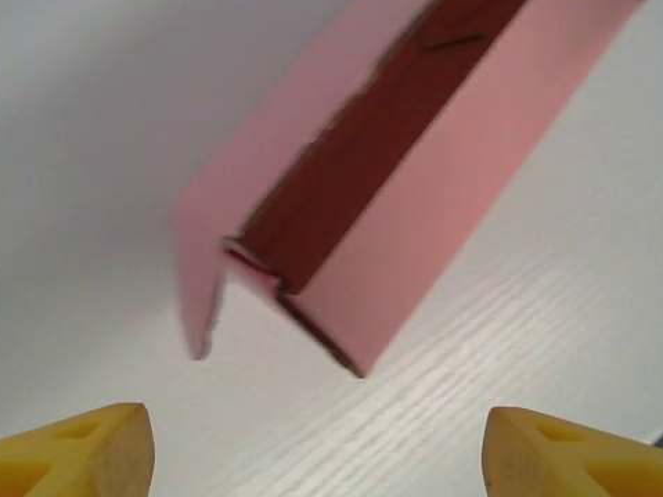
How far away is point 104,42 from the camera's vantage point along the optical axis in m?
0.225

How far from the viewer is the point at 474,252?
9.96 inches

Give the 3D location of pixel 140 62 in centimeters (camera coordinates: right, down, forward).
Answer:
(-8.2, -7.9, 22.7)

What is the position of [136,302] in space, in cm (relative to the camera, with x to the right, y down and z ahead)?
(-8.0, 2.2, 22.0)

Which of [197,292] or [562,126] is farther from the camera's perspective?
[562,126]

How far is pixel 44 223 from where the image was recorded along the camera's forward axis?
0.214 meters

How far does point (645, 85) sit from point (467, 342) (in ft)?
0.536

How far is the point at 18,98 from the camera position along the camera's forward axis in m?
0.216

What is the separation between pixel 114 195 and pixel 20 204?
36mm

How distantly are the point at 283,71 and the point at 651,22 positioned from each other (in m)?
0.197

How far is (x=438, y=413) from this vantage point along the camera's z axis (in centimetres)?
24.6

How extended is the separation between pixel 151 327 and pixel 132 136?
80mm

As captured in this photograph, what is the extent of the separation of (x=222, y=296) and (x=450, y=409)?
0.375ft

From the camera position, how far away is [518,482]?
0.081m

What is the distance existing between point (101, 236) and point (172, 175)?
0.038 m

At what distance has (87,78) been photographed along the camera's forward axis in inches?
8.76

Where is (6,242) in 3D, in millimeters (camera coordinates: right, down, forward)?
(-129, -2, 211)

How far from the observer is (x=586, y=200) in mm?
267

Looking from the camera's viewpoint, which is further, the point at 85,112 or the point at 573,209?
the point at 573,209

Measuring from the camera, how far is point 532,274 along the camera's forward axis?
0.258m

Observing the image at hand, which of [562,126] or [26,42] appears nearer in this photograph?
[26,42]
